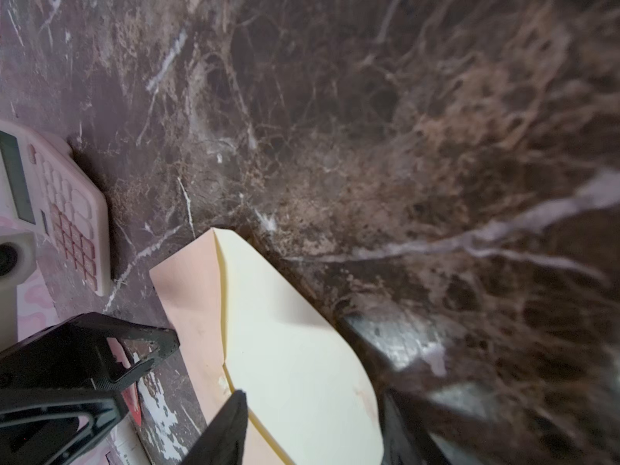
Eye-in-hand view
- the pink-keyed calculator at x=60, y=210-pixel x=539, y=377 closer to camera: Pixel x=539, y=377.
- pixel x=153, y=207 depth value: 18 cm.
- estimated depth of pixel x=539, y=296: 6 cm.
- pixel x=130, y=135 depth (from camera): 17 cm.
